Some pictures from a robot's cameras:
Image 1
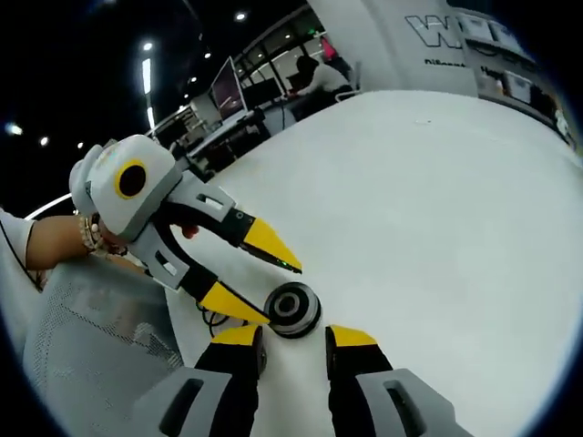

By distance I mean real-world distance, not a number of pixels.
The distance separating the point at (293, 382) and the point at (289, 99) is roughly 235 centimeters.
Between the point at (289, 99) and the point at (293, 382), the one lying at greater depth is the point at (289, 99).
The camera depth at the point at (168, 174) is 12 centimeters.
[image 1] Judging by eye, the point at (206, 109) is 414 centimeters from the camera.
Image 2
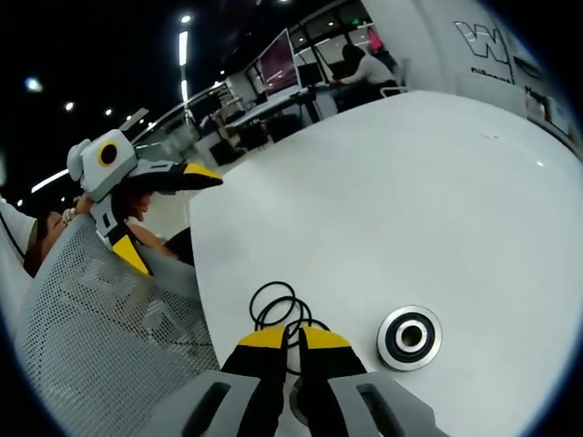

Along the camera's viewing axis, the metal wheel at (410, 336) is 8 centimeters out.
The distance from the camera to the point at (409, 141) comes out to 27 centimeters.
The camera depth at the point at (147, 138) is 369 centimeters.
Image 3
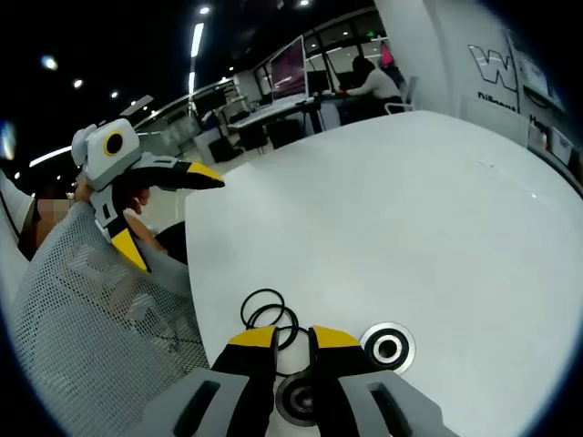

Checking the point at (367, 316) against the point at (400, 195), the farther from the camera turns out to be the point at (400, 195).
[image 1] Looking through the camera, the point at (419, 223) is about 15 centimeters away.
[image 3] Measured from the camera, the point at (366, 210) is 23 centimeters away.
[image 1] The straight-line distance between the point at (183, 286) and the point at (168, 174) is 8 centimeters.
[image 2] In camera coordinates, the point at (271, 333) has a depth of 9 centimeters.
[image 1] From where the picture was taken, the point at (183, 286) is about 12 centimeters away.
